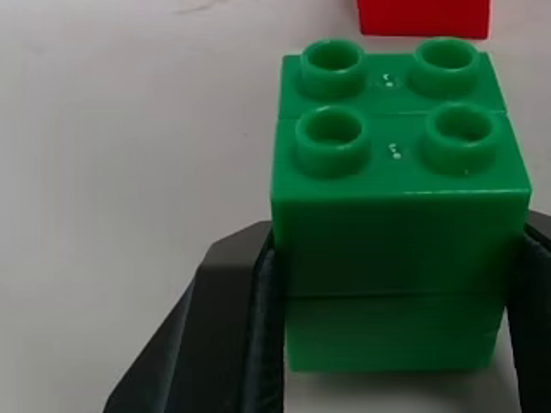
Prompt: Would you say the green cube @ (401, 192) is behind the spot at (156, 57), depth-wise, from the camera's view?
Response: no

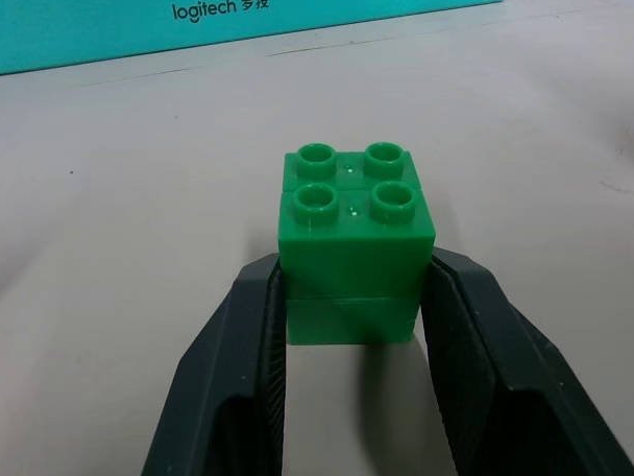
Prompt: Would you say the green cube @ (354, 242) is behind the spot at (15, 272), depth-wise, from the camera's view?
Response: no

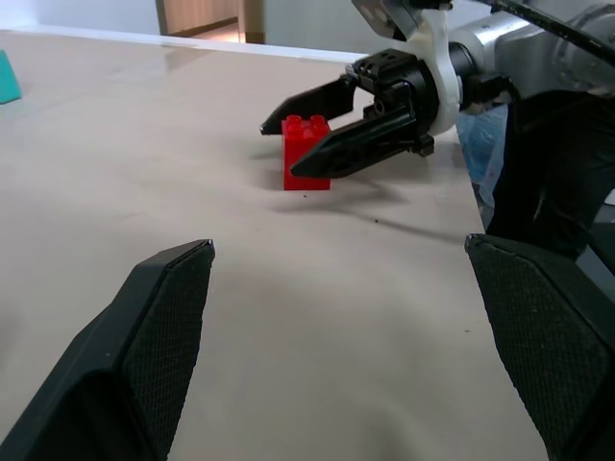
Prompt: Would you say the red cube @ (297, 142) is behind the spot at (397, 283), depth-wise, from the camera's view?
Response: yes

